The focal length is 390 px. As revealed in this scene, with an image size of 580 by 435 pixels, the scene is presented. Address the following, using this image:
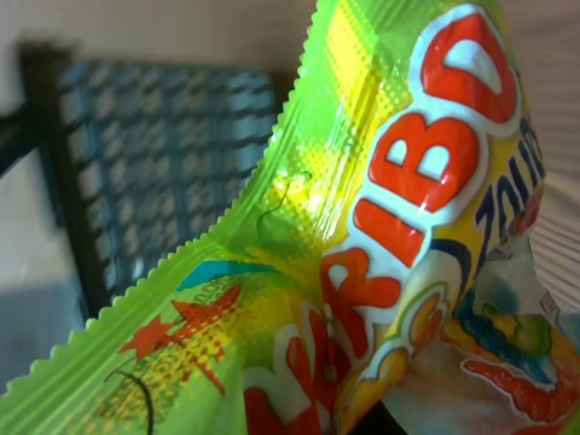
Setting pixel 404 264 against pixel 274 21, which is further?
pixel 274 21

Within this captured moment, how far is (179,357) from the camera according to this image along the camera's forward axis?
6.4cm

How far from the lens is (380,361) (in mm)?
70

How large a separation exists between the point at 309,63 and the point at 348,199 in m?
0.034

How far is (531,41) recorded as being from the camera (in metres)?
0.172

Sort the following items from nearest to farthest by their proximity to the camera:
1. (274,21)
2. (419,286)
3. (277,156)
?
(419,286)
(277,156)
(274,21)

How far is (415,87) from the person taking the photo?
0.246 feet

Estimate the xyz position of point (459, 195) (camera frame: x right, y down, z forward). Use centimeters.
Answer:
(3.0, -0.4, 6.9)

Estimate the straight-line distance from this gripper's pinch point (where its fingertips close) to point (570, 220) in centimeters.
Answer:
14.5

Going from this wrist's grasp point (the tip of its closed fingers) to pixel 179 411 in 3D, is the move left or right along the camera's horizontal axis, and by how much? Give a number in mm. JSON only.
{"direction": "left", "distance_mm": 18}

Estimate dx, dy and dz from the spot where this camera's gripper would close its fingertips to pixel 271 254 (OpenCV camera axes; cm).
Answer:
(-0.6, -2.6, -0.6)

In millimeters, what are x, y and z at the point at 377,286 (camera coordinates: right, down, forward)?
(17, 13, 74)

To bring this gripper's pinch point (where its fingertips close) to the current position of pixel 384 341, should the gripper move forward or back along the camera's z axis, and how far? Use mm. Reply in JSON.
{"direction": "back", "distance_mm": 24}

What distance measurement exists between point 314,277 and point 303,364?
0.069 ft

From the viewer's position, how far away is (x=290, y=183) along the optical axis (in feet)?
0.302

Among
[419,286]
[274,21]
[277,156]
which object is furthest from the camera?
[274,21]

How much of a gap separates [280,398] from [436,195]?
44 mm

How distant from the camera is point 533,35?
0.170 m

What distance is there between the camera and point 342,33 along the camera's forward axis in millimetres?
85

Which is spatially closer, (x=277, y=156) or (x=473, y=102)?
(x=473, y=102)

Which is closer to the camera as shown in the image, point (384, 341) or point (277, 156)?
point (384, 341)

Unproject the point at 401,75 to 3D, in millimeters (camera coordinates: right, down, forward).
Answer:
(22, -28, 77)

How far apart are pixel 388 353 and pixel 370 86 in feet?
0.173

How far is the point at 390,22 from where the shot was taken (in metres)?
0.080

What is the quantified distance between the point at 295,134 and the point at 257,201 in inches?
0.71

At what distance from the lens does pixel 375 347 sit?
72mm

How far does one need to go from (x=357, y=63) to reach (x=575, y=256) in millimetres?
149
